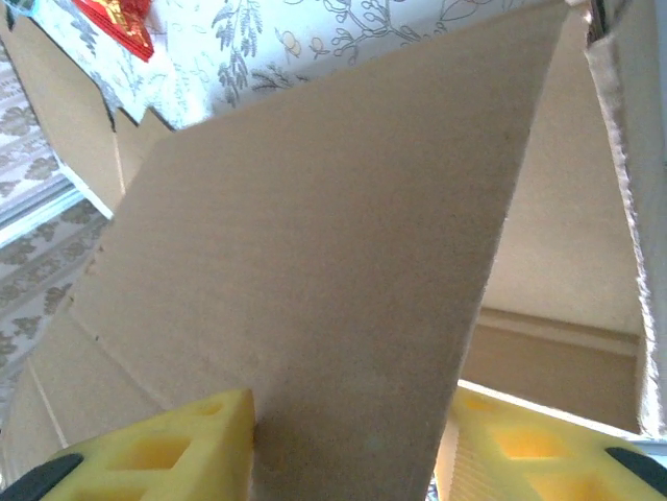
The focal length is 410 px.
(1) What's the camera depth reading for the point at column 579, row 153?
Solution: 0.160 meters
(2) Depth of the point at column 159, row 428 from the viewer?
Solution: 0.072 meters
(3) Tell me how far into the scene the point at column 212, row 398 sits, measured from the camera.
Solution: 0.084 meters
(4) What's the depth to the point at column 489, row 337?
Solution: 0.226 meters
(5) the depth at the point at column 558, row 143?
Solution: 0.163 meters
